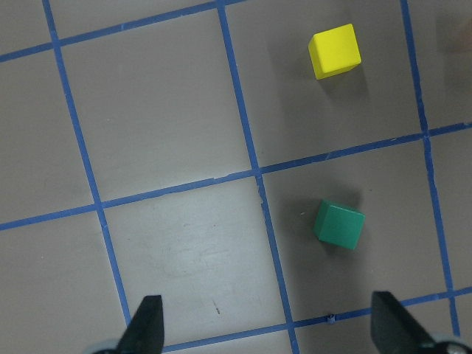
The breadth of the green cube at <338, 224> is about 60 millimeters.
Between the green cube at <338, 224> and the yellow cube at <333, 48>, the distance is 226 millimeters.
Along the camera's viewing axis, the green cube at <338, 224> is 452 millimeters out.
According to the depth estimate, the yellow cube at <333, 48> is 424 millimeters from the camera.
